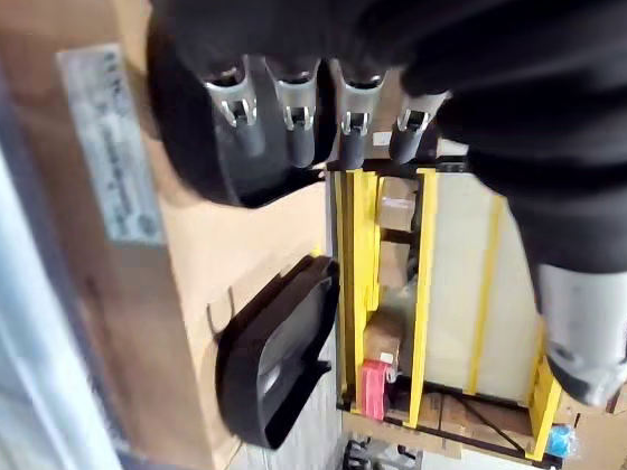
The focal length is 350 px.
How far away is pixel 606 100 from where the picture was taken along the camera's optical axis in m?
0.10

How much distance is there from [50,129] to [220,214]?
0.12 metres

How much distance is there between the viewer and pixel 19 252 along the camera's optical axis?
7.48 inches

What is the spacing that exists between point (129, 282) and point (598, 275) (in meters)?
0.30

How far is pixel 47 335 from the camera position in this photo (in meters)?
0.20

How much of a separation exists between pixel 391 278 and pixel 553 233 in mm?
1810

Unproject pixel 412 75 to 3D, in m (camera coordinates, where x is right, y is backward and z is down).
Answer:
(0.030, -0.107, -0.048)

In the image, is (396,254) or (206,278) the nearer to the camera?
(206,278)

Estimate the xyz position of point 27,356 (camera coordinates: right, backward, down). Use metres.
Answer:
(-0.163, -0.202, 0.070)

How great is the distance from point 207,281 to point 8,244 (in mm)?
131

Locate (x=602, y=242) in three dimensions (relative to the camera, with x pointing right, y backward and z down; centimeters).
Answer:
(10.9, -12.8, 0.3)

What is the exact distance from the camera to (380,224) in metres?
1.77

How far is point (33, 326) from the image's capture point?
19.9 centimetres

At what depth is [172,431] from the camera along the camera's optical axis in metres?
0.33

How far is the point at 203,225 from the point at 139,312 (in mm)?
89

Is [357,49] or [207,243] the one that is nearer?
[357,49]

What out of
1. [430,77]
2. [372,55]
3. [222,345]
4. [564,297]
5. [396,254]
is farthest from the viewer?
[396,254]

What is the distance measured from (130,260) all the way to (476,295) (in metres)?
2.19

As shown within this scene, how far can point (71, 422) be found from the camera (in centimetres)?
22.1

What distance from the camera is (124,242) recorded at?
263mm

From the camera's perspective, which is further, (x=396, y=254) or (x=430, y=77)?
(x=396, y=254)

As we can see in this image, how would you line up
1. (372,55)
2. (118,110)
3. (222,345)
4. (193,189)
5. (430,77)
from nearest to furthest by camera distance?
1. (372,55)
2. (430,77)
3. (118,110)
4. (193,189)
5. (222,345)

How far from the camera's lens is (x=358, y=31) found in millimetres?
82
